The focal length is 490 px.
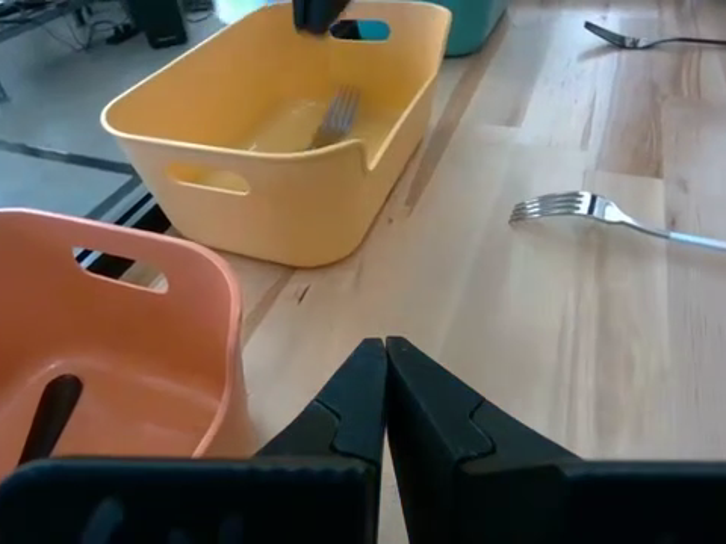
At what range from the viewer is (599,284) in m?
0.246

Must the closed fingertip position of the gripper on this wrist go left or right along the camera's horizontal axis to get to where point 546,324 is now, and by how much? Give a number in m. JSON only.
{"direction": "right", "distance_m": 0.079}

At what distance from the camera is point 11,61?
3.170 m

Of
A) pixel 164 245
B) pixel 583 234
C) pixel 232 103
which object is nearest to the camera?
pixel 164 245

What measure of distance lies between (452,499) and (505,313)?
0.184 meters

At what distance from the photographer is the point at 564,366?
0.213 m

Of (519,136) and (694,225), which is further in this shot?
(519,136)

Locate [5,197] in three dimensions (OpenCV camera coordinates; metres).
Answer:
(-1.514, -0.317, 1.997)

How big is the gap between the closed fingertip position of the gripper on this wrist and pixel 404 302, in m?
0.137

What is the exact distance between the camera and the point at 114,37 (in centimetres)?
334.1

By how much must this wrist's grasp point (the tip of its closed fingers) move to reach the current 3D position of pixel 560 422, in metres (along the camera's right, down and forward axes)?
(0.072, 0.039, 0.085)

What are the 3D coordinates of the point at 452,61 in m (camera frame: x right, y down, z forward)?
(0.082, -0.193, 0.451)

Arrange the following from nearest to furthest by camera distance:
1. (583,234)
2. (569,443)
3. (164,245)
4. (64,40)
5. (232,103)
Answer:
(164,245) < (569,443) < (583,234) < (232,103) < (64,40)

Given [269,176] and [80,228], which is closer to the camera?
[80,228]

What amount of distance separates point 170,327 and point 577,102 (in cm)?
33.9

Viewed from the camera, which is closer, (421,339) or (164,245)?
(164,245)

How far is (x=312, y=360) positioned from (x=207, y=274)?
0.258 ft

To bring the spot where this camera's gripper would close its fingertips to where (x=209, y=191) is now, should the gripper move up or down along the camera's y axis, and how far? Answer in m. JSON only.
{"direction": "up", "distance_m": 0.059}

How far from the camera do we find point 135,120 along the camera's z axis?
265 mm

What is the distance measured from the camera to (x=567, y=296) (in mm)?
242

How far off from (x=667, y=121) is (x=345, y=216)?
0.257 metres

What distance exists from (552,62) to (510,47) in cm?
5.1

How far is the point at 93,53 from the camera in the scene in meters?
3.166

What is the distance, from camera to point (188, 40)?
10.346 feet

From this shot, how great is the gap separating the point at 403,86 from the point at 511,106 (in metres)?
0.089

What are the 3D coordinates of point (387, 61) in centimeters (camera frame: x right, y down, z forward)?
(1.8, -15.3, 35.6)

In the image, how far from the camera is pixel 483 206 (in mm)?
296
